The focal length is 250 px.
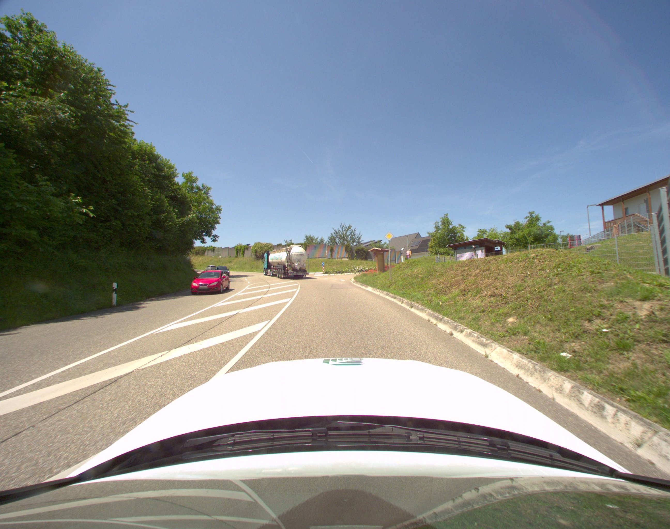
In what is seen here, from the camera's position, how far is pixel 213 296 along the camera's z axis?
13.7 meters

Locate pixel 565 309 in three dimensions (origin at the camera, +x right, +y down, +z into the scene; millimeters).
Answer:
(3747, 761, 4151)

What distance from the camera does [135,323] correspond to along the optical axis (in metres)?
7.29

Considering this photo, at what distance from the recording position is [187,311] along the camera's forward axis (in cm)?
901

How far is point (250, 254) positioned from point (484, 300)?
7321 cm

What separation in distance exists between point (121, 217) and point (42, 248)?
20.4 ft

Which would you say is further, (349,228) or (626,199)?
(349,228)

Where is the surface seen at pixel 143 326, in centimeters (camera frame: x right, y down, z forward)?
(-537, 171, 685)

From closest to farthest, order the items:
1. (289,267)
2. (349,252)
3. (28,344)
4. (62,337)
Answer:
(28,344) < (62,337) < (289,267) < (349,252)

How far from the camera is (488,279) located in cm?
734

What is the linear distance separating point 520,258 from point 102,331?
37.4 ft

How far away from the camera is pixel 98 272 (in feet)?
41.9

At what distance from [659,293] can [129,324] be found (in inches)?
438

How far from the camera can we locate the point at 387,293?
11.2 meters

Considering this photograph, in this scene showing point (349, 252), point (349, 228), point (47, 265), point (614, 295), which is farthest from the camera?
point (349, 228)

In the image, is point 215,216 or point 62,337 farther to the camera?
point 215,216

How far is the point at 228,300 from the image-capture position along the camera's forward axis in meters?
11.9

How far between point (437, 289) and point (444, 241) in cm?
2808

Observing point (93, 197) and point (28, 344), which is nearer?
point (28, 344)

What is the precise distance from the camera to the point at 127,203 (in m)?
16.0

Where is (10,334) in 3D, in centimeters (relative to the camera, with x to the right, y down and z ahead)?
(-848, 181, 645)

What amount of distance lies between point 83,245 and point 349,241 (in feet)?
150

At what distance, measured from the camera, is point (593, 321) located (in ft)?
11.6
